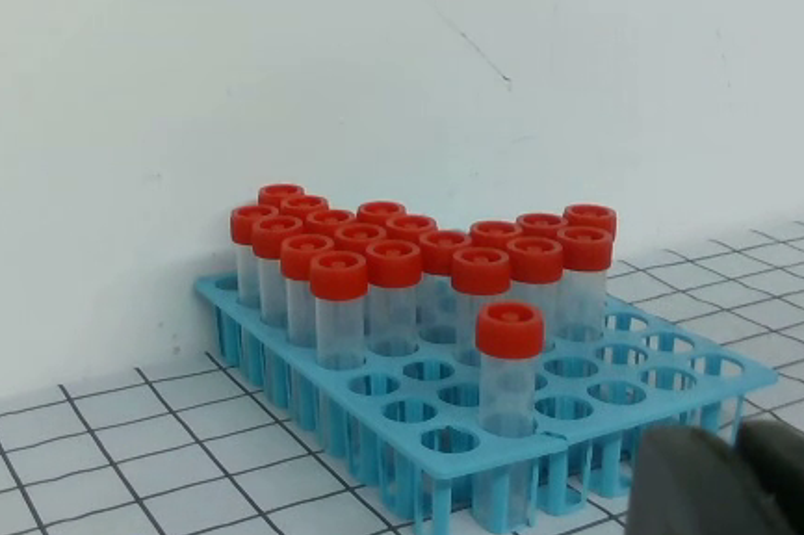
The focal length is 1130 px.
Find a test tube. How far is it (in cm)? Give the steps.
Position in the image: (394, 260)
Opposite edges: (394, 240), (394, 355)
Size in the image = 355 − 240 = 115 px
Actual size ≈ 6.1 cm
Depth = focal length × actual size / size in the image = 1130 × 6.1 / 115 = 59.9 cm
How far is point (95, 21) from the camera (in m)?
0.617
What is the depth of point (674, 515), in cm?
9.7
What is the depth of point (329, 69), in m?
0.691
